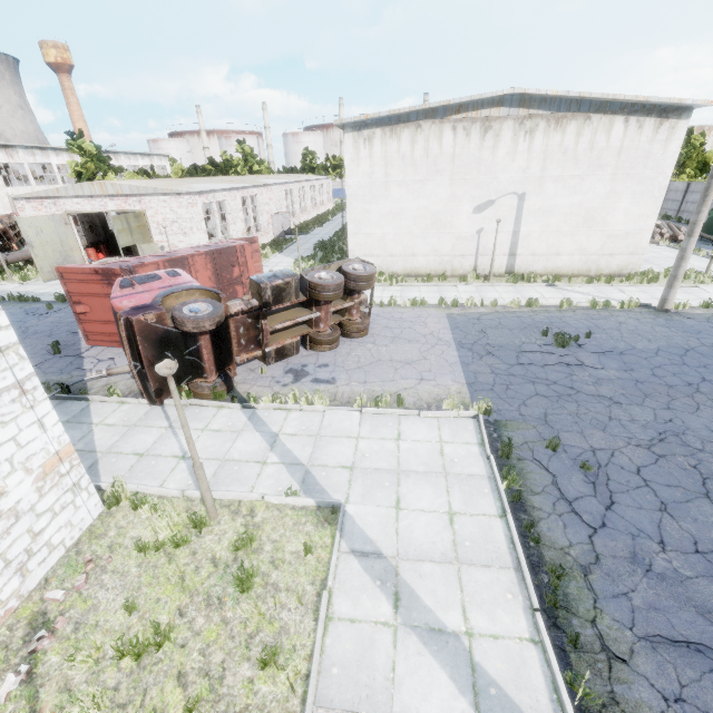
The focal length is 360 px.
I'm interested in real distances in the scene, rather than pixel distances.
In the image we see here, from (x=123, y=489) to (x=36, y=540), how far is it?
62.5 inches

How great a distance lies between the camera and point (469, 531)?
641 centimetres

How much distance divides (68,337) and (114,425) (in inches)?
320

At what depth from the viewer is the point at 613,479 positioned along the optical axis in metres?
7.37

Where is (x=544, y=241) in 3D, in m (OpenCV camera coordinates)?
(10.43, -6.41, 19.81)

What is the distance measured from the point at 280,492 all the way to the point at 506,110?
1991 cm

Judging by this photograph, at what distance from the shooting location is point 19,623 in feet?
17.4

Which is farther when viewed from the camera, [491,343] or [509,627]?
[491,343]

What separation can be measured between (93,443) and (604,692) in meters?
10.8

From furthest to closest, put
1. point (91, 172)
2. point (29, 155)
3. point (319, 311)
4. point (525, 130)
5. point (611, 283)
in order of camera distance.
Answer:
point (29, 155), point (91, 172), point (611, 283), point (525, 130), point (319, 311)

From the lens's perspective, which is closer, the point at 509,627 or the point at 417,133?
the point at 509,627

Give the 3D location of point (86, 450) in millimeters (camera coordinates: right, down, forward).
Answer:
(-6560, 2286, 8656)

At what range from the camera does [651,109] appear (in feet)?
54.7

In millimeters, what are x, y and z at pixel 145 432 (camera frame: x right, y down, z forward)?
(-5445, 1968, 9195)

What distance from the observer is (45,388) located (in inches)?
424

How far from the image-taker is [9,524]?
211 inches

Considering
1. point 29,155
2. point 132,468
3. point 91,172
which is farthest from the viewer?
point 29,155

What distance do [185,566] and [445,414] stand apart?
6.50m

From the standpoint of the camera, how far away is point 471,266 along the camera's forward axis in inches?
823

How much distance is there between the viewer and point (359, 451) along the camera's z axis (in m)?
8.33

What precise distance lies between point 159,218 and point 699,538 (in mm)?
27756

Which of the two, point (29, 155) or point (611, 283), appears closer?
point (611, 283)

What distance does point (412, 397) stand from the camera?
1026 centimetres
